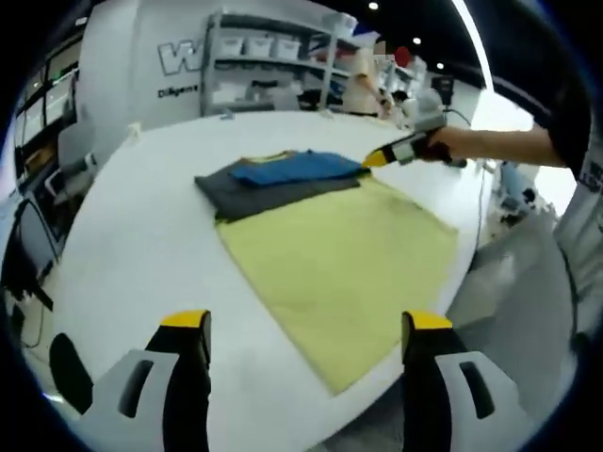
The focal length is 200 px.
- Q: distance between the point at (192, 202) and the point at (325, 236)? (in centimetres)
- 22.1 centimetres.
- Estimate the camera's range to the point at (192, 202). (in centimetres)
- 29.3 centimetres.
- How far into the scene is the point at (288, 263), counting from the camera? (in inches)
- 9.0 inches.
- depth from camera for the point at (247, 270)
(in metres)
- 0.212 metres.
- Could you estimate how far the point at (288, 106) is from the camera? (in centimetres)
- 186.9 centimetres.
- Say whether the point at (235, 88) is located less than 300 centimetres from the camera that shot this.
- Yes.
